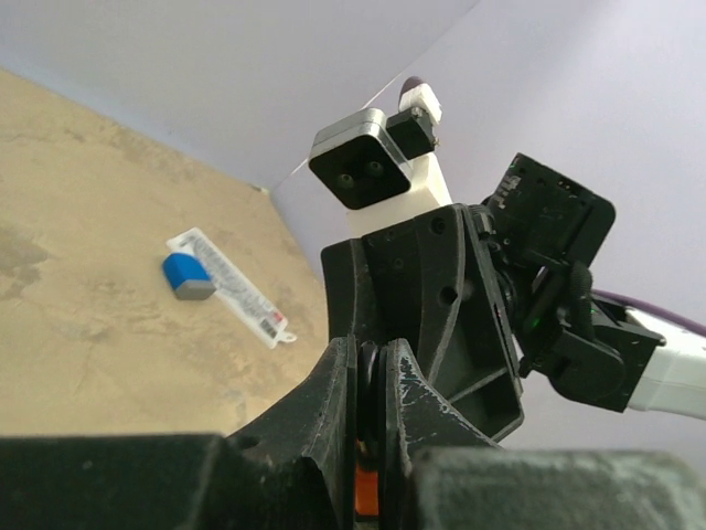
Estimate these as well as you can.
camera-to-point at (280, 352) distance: 60.4 cm
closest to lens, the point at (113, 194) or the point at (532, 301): the point at (532, 301)
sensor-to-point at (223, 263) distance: 63.5 cm
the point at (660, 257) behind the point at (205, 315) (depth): 10.1 cm
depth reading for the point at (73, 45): 59.3 cm
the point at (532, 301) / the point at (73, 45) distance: 60.5 cm
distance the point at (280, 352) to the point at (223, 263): 13.9 cm
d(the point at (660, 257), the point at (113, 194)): 71.4 cm
